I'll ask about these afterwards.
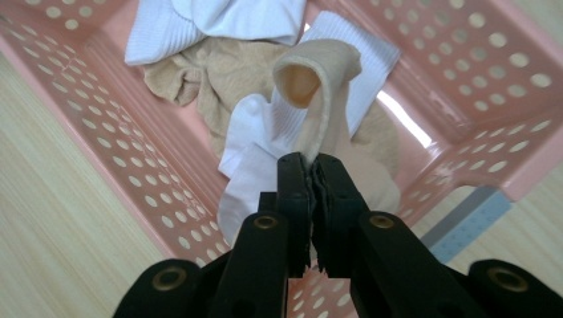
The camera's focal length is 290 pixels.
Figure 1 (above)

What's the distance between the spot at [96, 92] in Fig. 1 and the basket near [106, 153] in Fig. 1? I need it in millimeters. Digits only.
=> 73
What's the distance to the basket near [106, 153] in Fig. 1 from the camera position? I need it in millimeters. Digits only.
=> 161
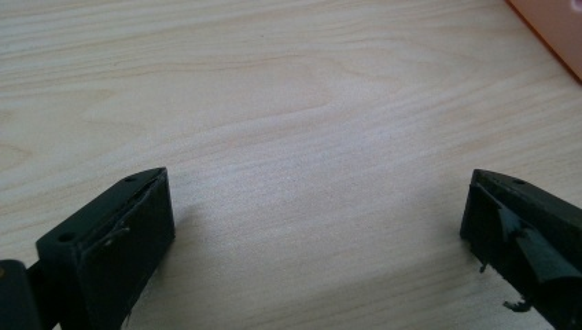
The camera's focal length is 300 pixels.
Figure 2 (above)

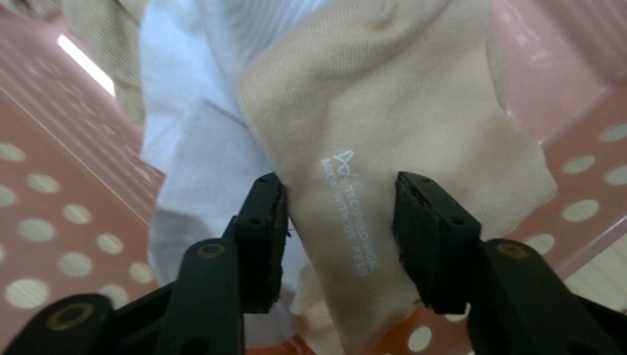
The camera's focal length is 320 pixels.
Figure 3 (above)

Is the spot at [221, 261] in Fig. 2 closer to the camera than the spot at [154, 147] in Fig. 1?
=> Yes.
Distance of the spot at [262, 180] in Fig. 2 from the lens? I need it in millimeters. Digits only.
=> 98
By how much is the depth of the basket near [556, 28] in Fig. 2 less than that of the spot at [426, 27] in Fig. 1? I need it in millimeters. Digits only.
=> 74
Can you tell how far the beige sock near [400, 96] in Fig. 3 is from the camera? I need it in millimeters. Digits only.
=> 96
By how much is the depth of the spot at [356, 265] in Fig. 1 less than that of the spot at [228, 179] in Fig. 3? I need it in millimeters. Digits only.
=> 39
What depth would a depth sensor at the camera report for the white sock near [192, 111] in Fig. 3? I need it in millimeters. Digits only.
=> 103
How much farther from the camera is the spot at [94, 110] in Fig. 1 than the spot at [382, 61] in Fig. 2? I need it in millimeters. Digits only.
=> 71
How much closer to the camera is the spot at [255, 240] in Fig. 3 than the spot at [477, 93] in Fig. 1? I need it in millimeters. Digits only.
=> 119
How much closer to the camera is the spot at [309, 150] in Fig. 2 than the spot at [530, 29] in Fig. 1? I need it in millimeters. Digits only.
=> 35
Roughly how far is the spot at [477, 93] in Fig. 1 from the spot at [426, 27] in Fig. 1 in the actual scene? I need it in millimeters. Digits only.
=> 55
